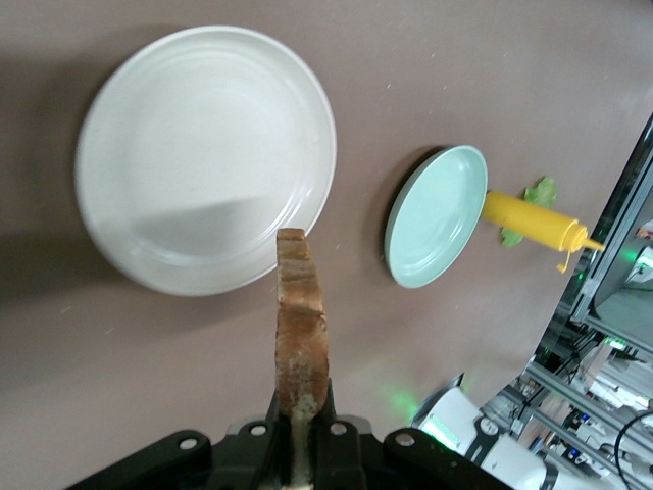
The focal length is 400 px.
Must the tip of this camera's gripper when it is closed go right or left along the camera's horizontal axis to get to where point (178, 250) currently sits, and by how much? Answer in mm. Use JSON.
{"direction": "left", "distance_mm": 107}

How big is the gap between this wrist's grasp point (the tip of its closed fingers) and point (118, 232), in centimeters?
18.0

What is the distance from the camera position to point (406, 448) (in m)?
0.106

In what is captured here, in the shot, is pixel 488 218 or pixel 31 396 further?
pixel 488 218

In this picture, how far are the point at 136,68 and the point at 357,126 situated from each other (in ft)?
0.696

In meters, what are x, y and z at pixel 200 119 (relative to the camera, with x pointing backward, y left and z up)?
(-0.275, 0.090, 0.091)

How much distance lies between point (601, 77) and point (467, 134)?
16.92 inches

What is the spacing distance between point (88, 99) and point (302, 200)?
0.587 feet

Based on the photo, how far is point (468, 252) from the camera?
68.4 cm

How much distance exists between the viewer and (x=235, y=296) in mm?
378

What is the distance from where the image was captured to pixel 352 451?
10.5cm

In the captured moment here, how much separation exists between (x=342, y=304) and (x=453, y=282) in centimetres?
28.1

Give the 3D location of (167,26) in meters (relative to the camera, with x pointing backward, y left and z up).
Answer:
(-0.245, 0.101, 0.140)

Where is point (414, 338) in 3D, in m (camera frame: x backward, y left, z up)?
(-0.691, -0.148, -0.155)

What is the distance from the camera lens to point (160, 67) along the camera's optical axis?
238mm

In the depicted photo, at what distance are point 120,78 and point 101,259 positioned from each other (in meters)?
0.128

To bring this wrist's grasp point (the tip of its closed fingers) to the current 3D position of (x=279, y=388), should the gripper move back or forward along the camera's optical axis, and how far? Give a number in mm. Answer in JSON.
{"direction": "back", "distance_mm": 42}

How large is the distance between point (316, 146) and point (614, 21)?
0.660 m

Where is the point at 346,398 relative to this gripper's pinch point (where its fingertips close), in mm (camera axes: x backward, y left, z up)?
(-454, -36, -171)

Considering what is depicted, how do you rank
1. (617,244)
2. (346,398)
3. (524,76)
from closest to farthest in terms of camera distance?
(524,76) < (346,398) < (617,244)

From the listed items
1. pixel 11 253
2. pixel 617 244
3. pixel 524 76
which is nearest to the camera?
pixel 11 253

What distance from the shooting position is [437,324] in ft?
2.384

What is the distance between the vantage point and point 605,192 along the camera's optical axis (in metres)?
1.134

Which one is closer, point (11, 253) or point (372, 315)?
point (11, 253)

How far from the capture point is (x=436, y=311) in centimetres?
70.0

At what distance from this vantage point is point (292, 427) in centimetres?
12.2

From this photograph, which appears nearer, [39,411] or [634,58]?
[39,411]
